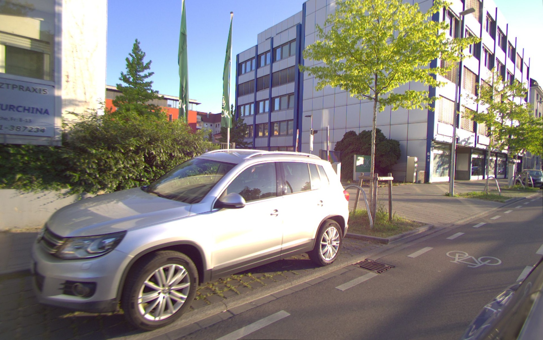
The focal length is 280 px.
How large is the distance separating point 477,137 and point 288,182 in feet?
99.1

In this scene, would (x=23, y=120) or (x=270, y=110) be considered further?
(x=270, y=110)

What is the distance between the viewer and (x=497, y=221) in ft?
25.7

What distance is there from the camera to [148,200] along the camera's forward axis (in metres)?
2.87

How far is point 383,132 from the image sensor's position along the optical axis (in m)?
20.5

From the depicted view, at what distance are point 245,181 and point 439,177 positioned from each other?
73.3ft

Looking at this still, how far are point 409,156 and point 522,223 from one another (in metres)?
12.6

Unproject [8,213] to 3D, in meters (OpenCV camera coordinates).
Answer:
(-4.41, 0.77, 4.78)

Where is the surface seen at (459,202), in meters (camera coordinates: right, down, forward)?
(7.55, 1.36, 11.06)

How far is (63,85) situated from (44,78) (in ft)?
4.63

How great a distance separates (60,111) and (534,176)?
2823 centimetres

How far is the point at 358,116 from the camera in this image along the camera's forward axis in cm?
2497

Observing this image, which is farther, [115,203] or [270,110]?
[270,110]

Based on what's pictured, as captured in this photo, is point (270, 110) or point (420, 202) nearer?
point (420, 202)

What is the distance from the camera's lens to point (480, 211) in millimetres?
9579

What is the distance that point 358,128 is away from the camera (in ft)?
81.9

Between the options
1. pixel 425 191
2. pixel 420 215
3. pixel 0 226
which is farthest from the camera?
pixel 425 191

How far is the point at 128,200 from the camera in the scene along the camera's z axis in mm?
2846

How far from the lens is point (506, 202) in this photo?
12070mm

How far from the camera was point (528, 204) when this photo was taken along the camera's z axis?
38.2 ft

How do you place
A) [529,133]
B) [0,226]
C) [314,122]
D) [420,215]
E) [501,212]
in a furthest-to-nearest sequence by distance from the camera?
1. [314,122]
2. [529,133]
3. [501,212]
4. [420,215]
5. [0,226]

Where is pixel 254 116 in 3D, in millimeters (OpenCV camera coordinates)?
(-1994, -7278, 41988)

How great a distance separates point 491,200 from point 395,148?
8.58 m
